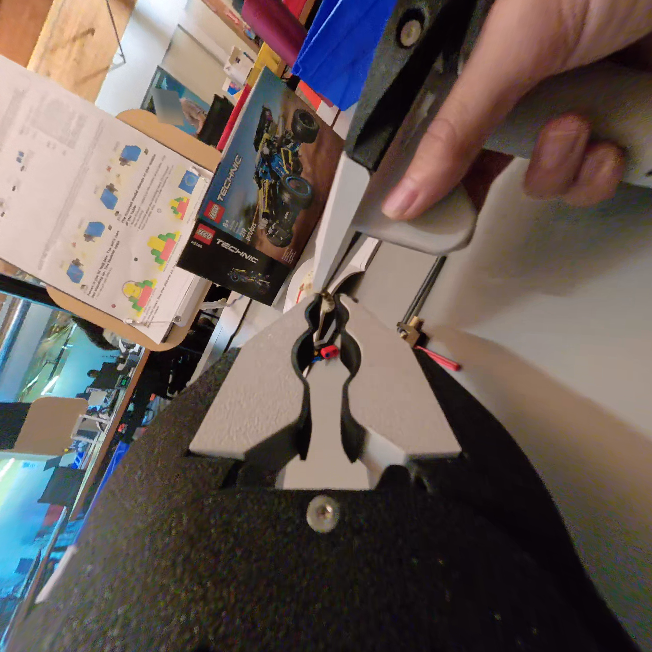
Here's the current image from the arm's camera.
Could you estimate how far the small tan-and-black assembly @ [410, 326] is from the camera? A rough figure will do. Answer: I'd say 19 cm.
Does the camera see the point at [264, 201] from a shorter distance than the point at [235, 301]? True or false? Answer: True.
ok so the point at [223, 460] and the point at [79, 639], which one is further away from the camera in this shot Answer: The point at [223, 460], I'd say.
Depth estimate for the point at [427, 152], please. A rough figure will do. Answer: It's 9 cm away.
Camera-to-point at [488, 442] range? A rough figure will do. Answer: The depth is 7 cm.
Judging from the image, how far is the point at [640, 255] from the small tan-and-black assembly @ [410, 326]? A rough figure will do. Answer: It's about 11 cm.
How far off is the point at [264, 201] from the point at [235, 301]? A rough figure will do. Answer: About 28 cm.
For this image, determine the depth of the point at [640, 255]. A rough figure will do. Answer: That's 11 cm.
